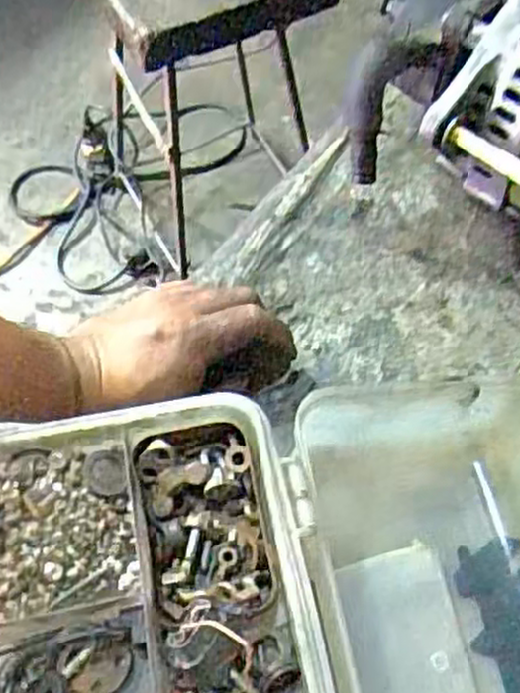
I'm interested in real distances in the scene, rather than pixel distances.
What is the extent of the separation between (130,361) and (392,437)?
16.5cm

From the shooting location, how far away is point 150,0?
0.84m

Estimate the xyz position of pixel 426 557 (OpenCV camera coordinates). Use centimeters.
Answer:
(9.5, 12.0, 41.8)

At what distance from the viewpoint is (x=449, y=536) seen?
0.45 meters

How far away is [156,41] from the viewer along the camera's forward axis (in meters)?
0.82

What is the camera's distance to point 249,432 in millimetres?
369

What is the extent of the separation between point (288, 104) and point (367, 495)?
41.96 inches

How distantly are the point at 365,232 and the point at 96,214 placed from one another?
82.0 cm

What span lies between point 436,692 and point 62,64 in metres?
1.36

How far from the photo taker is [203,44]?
2.739 feet

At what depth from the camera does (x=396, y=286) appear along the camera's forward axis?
55.1 cm

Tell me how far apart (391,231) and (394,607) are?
0.29 m

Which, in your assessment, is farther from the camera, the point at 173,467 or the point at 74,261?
the point at 74,261

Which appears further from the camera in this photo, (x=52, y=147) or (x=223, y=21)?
(x=52, y=147)

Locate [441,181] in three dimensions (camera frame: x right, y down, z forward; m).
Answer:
(0.138, -0.124, 0.588)

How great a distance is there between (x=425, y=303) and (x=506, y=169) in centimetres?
10.7

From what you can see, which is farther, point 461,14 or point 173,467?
point 461,14

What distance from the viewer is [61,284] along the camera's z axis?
48.18 inches

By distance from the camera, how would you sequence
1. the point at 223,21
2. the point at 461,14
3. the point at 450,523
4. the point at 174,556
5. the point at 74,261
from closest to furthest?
the point at 174,556 → the point at 450,523 → the point at 461,14 → the point at 223,21 → the point at 74,261

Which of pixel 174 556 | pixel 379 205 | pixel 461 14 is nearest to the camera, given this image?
pixel 174 556

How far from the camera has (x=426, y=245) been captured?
567mm

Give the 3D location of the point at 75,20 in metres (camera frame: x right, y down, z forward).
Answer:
(-0.319, -0.564, 1.427)

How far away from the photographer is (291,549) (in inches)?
13.36
